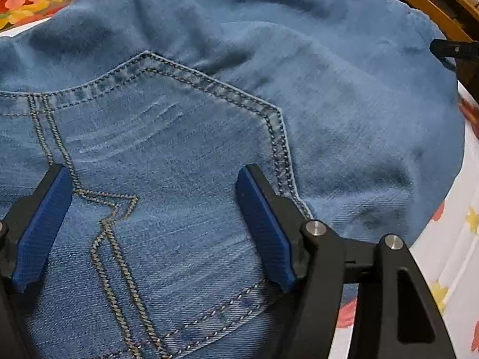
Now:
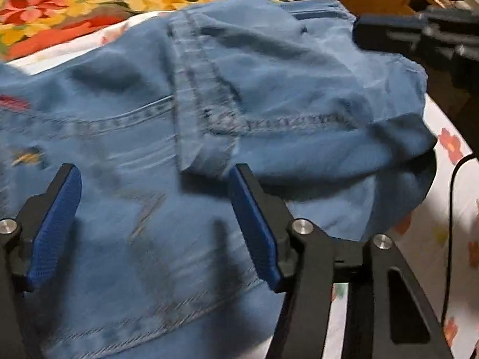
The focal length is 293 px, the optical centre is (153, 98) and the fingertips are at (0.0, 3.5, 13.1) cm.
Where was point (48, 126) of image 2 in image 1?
out of view
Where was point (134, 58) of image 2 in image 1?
[99, 11]
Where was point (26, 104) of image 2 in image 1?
out of view
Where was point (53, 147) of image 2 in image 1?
[0, 128]
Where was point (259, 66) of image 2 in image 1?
[241, 24]
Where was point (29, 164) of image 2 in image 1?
out of view
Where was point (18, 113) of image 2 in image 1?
out of view
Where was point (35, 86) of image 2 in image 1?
out of view
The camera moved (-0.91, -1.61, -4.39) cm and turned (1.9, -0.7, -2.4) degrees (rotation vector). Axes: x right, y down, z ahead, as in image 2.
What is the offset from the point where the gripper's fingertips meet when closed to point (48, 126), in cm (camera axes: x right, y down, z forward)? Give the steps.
Same point in image 1: out of view, so can't triangulate
Depth by eye ≈ 17.3 cm
Right of the camera ≈ -6.5 cm
Down from the camera ≈ 1.8 cm
Offset = (right, down, depth) - fingertips = (-6.5, 1.8, 17.3) - (0.0, 3.5, 13.1) = (-6.5, -1.7, 4.2) cm
Between the fingers? no
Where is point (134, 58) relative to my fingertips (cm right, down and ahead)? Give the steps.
Same point in image 1: (99, 11)
Lens distortion: small
Corrected for the turn = (99, 11) rotated by (-1.9, 0.7, 2.4) degrees = (107, 20)
Parallax in y = 20 - 58 = -38 px
Pixels from centre = 20 - 98 = -78 px
Depth = (focal length * move down - pixels from centre * move ahead) / parallax = (293 * (-1.61) - (-78) * (-4.39)) / (-38) = (-471.73 - 342.42) / (-38) = -814.15 / (-38) = 21.4 cm
Right of the camera = (x - centre x) * depth / focal length = (134 - 153) * 21.4 / 293 = -1.4 cm
Down from the camera = (y - centre y) * depth / focal length = (58 - 98) * 21.4 / 293 = -2.9 cm
Offset = (right, down, depth) - fingertips = (-1.4, -2.9, 21.4) - (0.0, 3.5, 13.1) = (-1.4, -6.4, 8.3) cm
Between the fingers? no
